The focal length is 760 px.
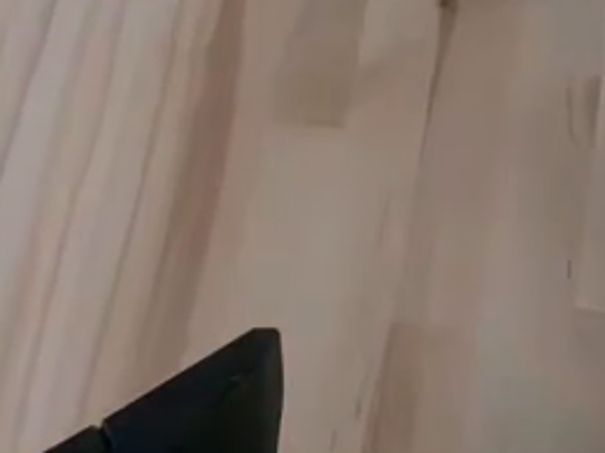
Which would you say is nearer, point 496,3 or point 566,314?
point 566,314

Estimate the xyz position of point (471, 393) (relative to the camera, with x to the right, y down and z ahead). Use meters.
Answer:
(0.086, 0.085, 0.373)

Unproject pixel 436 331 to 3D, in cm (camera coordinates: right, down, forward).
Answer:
(7.1, 5.5, 38.8)

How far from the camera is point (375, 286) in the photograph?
40.5 centimetres

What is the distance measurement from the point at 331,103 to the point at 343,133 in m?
0.021

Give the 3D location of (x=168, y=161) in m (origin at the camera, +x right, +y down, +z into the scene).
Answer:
(-0.077, -0.039, 0.464)

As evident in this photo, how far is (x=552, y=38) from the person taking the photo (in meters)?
0.418

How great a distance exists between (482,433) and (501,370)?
1.29 inches

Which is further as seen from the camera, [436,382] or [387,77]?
[387,77]

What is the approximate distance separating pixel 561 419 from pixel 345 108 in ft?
0.694

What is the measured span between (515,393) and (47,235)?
288mm

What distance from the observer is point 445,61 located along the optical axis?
43.3 cm

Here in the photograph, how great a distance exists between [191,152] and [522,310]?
0.215m

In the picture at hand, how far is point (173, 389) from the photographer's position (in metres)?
0.087

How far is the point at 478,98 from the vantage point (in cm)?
42.0

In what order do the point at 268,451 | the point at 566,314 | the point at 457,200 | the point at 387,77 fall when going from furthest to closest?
1. the point at 387,77
2. the point at 457,200
3. the point at 566,314
4. the point at 268,451

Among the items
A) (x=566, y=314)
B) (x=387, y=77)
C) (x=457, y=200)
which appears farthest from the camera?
(x=387, y=77)

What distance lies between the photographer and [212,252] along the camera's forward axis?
1.437ft

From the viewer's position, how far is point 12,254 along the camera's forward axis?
475 millimetres

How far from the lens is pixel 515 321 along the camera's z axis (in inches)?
14.83

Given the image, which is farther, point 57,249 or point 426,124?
point 57,249

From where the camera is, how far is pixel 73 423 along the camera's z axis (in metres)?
0.432

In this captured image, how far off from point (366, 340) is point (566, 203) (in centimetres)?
12.9
